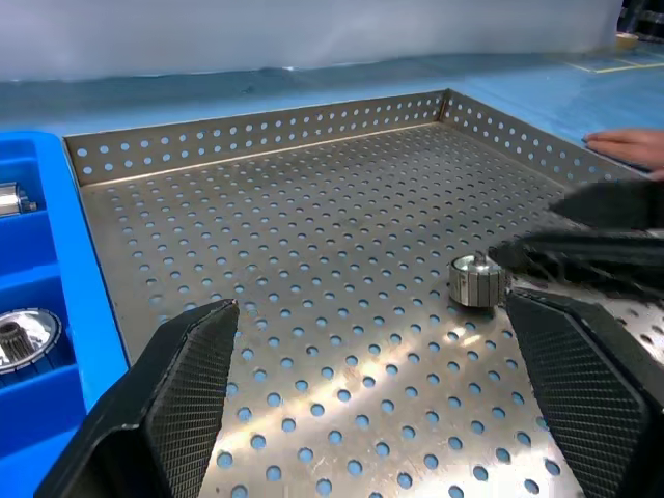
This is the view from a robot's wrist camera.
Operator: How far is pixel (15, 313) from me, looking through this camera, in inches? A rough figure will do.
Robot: 7 in
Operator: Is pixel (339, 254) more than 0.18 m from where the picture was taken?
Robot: yes
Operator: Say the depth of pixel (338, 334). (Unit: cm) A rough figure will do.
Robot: 22 cm
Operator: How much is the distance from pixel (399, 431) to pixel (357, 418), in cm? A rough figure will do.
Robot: 2 cm
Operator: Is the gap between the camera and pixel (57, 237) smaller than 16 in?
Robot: yes
